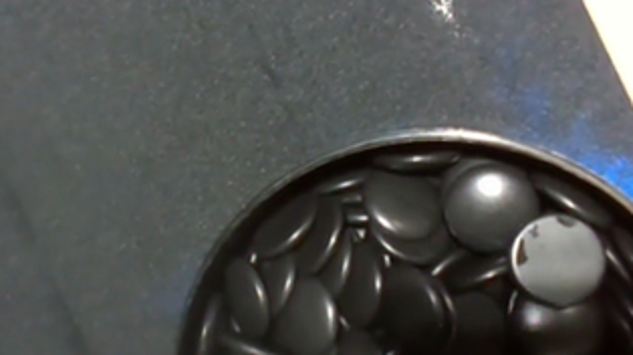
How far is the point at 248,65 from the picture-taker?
0.272 metres

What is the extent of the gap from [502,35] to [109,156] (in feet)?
0.400

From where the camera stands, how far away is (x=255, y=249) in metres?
0.232

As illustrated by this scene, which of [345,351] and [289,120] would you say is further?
[289,120]

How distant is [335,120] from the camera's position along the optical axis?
0.886 feet

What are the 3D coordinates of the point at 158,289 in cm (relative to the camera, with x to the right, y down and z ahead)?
(-4.9, 3.5, 27.8)

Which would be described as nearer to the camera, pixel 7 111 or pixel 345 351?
pixel 345 351

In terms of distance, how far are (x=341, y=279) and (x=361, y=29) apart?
79mm

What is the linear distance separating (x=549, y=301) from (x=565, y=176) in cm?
2.9

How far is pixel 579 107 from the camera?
0.261m

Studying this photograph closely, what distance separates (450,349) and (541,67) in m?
0.086

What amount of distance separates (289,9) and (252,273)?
0.084m

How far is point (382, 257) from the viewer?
0.230 meters

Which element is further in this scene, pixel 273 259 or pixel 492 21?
pixel 492 21

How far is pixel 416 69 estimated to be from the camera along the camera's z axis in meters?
0.266

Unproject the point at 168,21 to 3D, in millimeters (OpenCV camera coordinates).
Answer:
(-45, -48, 275)

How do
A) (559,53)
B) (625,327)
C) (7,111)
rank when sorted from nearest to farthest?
(625,327) → (559,53) → (7,111)

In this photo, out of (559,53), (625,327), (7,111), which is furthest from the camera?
(7,111)

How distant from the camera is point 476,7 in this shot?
0.864 ft

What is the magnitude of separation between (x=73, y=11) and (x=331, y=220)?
0.112 metres

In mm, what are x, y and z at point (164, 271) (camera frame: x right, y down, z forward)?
(-47, 29, 278)

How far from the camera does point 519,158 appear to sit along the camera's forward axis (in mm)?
220

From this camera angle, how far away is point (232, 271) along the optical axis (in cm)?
23.1
